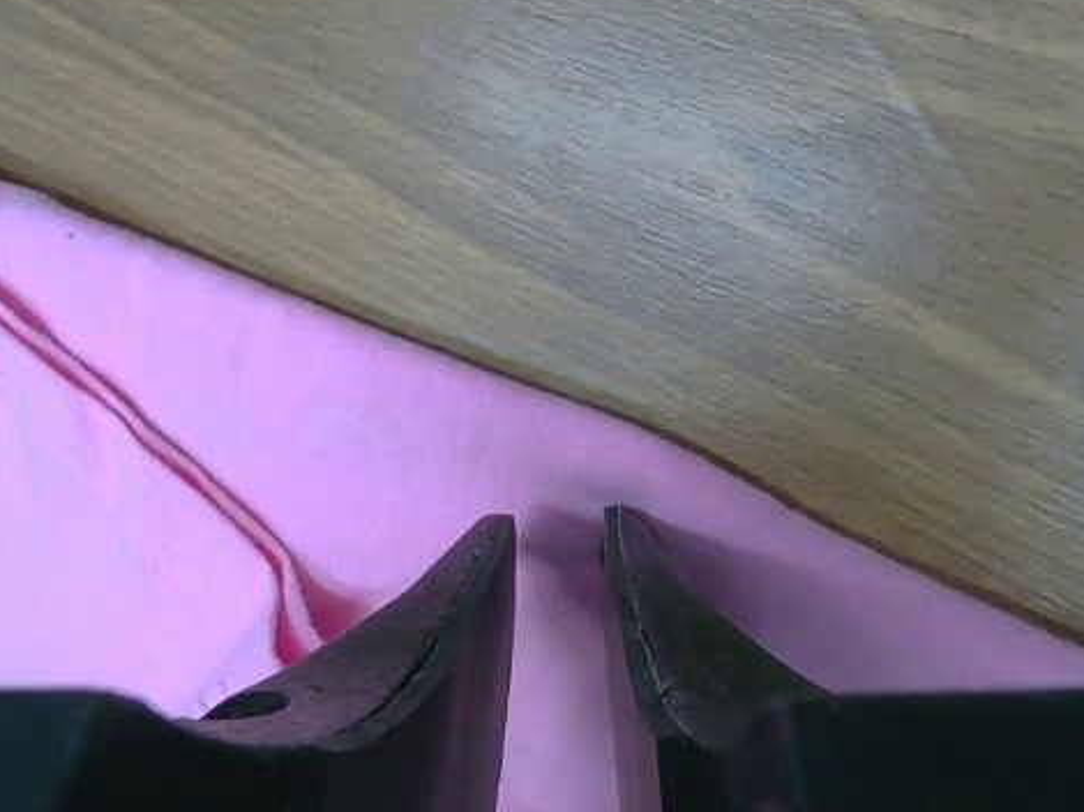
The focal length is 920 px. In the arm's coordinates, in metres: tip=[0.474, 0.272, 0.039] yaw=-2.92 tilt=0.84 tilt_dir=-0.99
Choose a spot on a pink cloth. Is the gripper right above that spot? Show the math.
Pink cloth: at (79, 478)
Spot straight below the gripper: (581, 520)
Error right in the image ≈ -0.123 m
Error up in the image ≈ 0.001 m
Image right, in the arm's axes = (cos(yaw), sin(yaw)) = (cos(-2.92), sin(-2.92)) = (-0.976, -0.220)
Image up, in the arm's axes = (-sin(yaw), cos(yaw)) = (0.220, -0.976)
Move = error right × image right + error up × image up = -0.123 × (-0.976, -0.220) + 0.001 × (0.220, -0.976) = (0.120, 0.026) m
Target = tip + move = (0.474, 0.272) + (0.120, 0.026) = (0.594, 0.298) m
Distance to move = √(0.120² + 0.026²) = 0.123 m
Lined up (within 0.02 m)? 0.123 ≥ 0.02, so no
